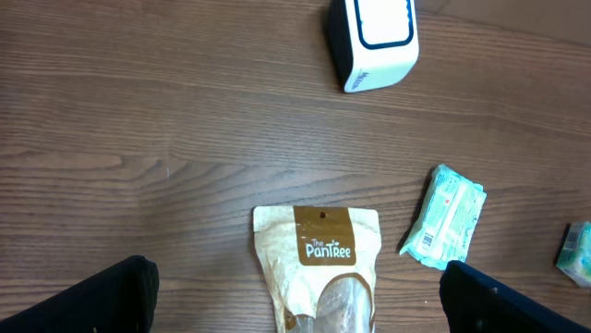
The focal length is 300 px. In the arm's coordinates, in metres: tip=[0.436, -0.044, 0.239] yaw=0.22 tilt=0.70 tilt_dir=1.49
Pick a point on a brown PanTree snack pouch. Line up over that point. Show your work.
Brown PanTree snack pouch: pixel (317, 243)
Spot straight below the gripper: (240, 242)
Error right in the picture ≈ 0.077 m
Error up in the picture ≈ 0.000 m
Picture right, in the arm's axes = (cos(yaw), sin(yaw)) = (cos(0.22), sin(0.22)) = (0.976, 0.218)
Picture up, in the arm's axes = (-sin(yaw), cos(yaw)) = (-0.218, 0.976)
Move = error right · picture right + error up · picture up = 0.077 · (0.976, 0.218) + 0.000 · (-0.218, 0.976) = (0.075, 0.017) m
Target = tip + move = (0.436, -0.044) + (0.075, 0.017) = (0.511, -0.027) m
Distance to move = √(0.075² + 0.017²) = 0.077 m
Lined up to begin with (within 0.02 m)? 0.077 ≥ 0.02, so no
